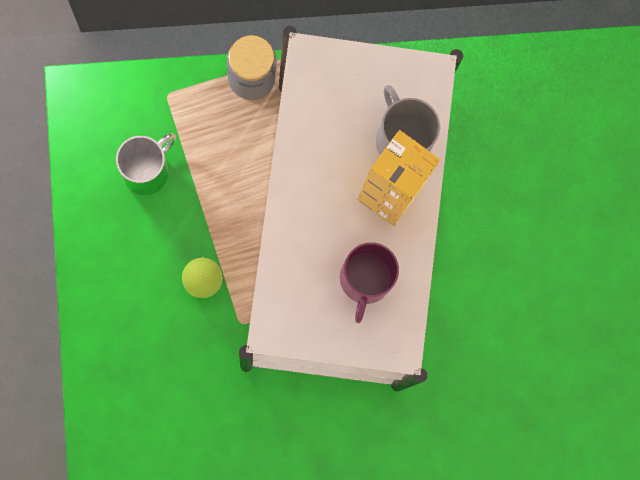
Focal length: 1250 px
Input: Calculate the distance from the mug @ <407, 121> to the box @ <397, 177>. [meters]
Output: It comes to 0.26 metres.
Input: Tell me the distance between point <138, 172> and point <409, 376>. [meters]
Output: It's about 0.64 metres.
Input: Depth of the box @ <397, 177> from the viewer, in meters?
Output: The box @ <397, 177> sits about 1.73 metres away.
